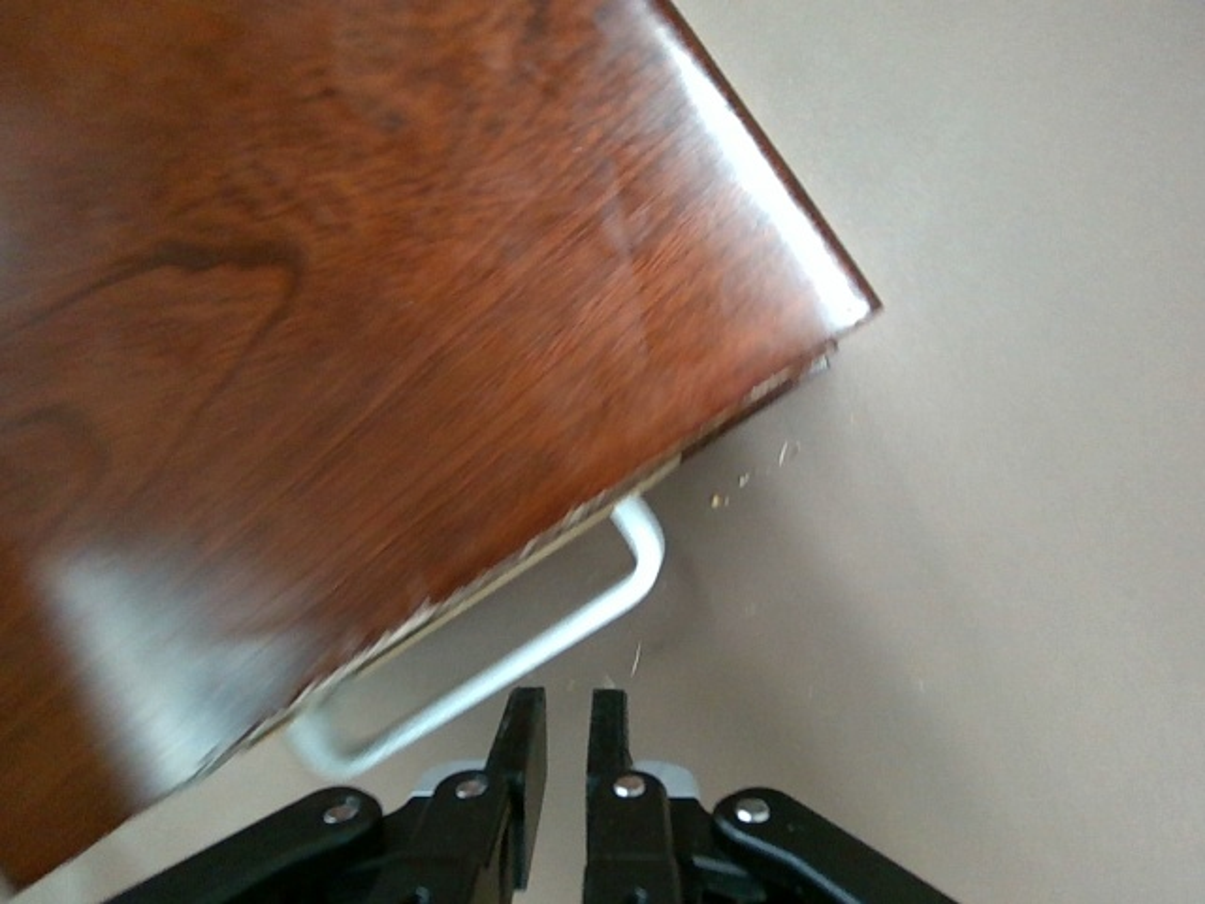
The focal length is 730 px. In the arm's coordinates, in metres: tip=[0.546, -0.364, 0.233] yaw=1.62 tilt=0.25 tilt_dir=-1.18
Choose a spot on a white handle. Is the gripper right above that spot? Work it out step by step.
White handle: at (637, 526)
Where the gripper would land: (638, 598)
Error right in the picture ≈ 0.000 m
Error up in the picture ≈ 0.027 m
Picture right, in the arm's axes = (cos(yaw), sin(yaw)) = (cos(1.62), sin(1.62)) = (-0.049, 0.999)
Picture up, in the arm's axes = (-sin(yaw), cos(yaw)) = (-0.999, -0.049)
Move = error right * picture right + error up * picture up = 0.000 * (-0.049, 0.999) + 0.027 * (-0.999, -0.049) = (-0.027, -0.001) m
New position = tip + move = (0.546, -0.364) + (-0.027, -0.001) = (0.519, -0.365) m
Length of the move = sqrt((-0.027)^2 + (-0.001)^2) = 0.027 m
Lined up (within 0.02 m)? 0.027 >= 0.02, so no
